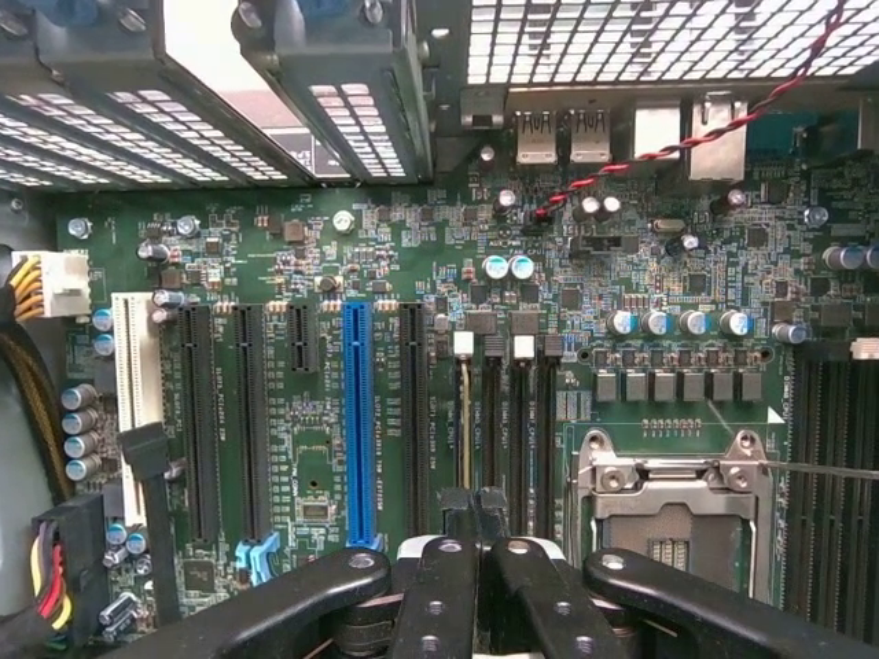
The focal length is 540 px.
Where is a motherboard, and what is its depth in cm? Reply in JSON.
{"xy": [346, 353], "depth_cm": 19.8}
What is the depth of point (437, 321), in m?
0.202
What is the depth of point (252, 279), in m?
0.204
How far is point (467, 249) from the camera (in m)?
0.200
